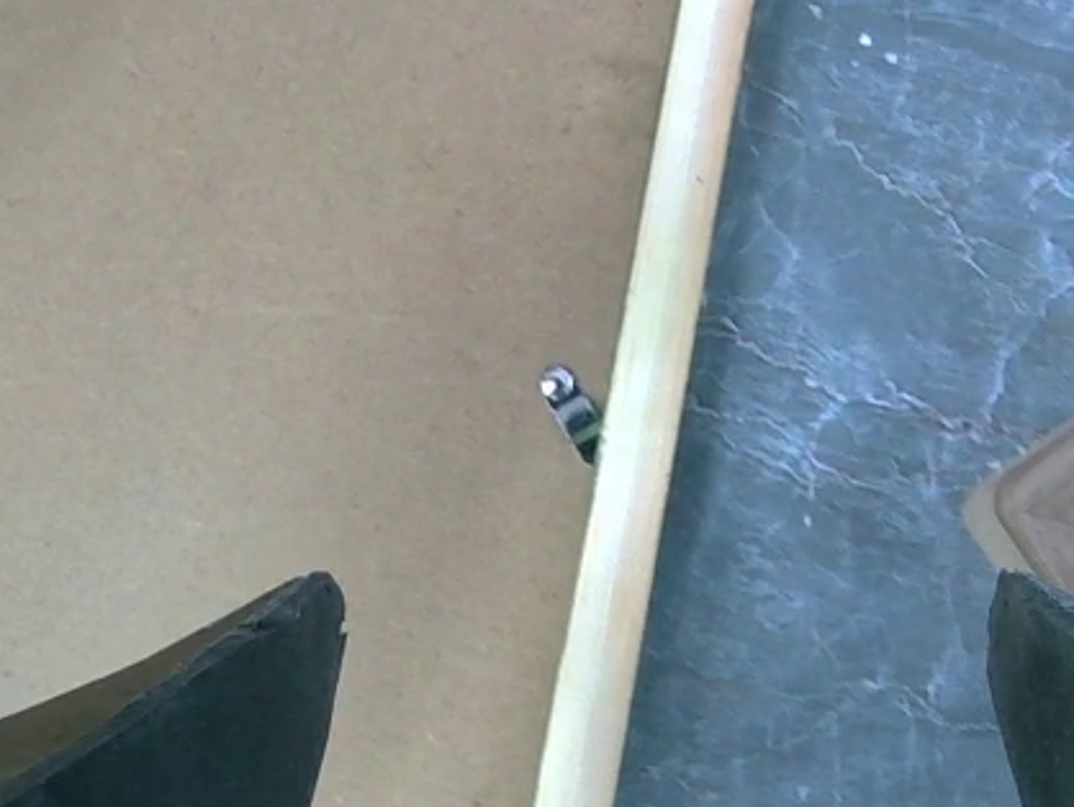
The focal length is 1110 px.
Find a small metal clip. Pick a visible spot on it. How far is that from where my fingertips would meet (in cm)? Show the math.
Where the fingertips would meet: pixel (661, 597), depth ≈ 14.9 cm
Small metal clip: pixel (566, 399), depth ≈ 23.2 cm
Forward = object depth − fingertip depth = 23.2 − 14.9 = 8.3 cm
Right of the fingertips ≈ -2.0 cm
Down from the fingertips ≈ -3.2 cm
Distance = √(forward² + right² + down²) = √(8.3² + (-2.0)² + (-3.2)²) = 9.1 cm
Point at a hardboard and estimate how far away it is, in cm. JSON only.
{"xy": [119, 150], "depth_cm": 23.6}
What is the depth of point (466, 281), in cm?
23.6
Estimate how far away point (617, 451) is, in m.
0.223
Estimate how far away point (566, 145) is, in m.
0.240
